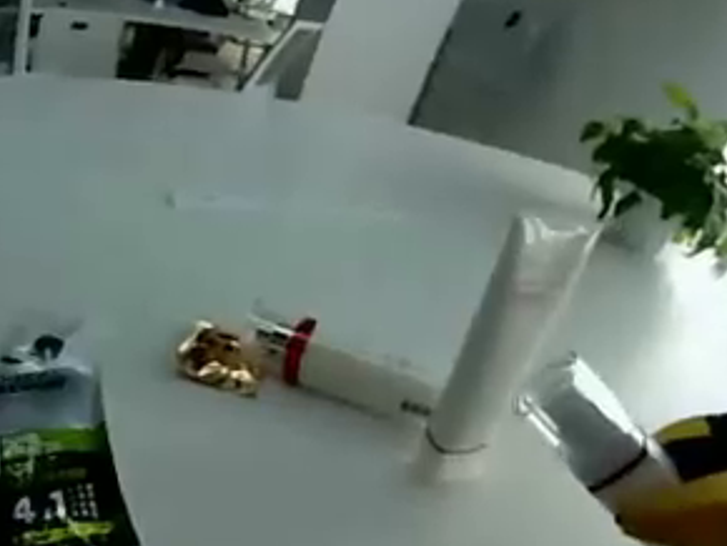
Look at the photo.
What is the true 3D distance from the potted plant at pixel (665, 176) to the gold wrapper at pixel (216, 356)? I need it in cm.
89.2

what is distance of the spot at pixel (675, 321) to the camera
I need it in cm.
71.9

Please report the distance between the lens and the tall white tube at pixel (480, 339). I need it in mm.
274

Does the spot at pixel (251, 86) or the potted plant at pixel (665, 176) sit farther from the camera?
spot at pixel (251, 86)

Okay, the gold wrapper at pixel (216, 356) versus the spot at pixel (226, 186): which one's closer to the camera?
gold wrapper at pixel (216, 356)

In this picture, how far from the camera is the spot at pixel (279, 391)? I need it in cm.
36.2

